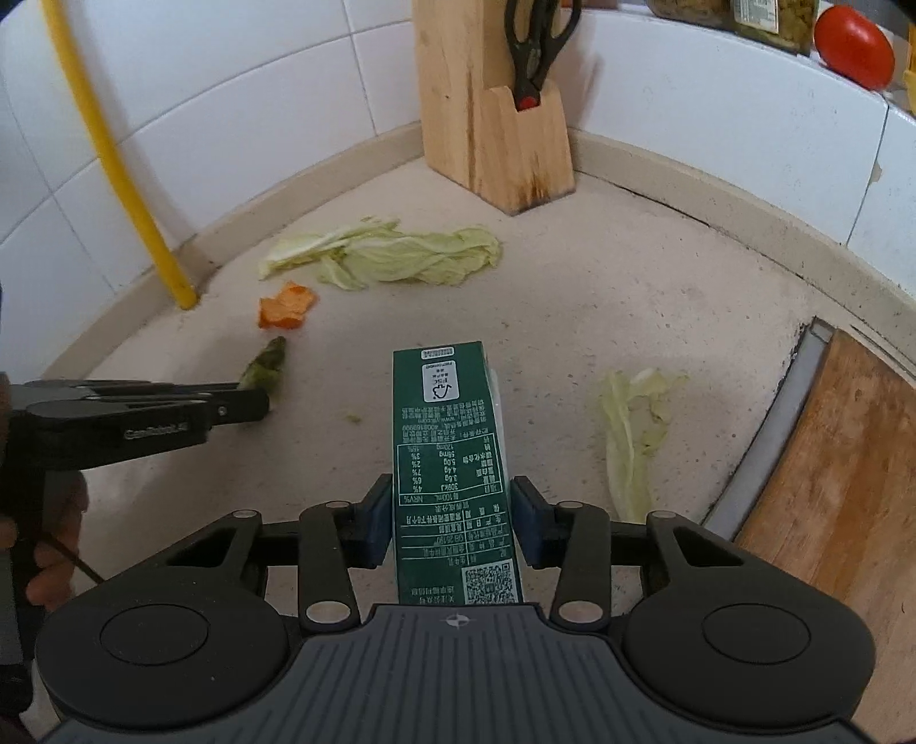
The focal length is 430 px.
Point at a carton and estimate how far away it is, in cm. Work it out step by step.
Pixel: (450, 458)
Opposite edges: (394, 482), (506, 471)
Span in the image = √((506 − 394)² + (482 − 471)²) = 113 px
Physical span ≈ 3.4 cm
Depth = focal length × physical span / span in the image = 430 × 3.4 / 113 = 12.9 cm
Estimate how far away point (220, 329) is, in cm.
30.3
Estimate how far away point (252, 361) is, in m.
0.26
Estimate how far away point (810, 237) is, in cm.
22.8
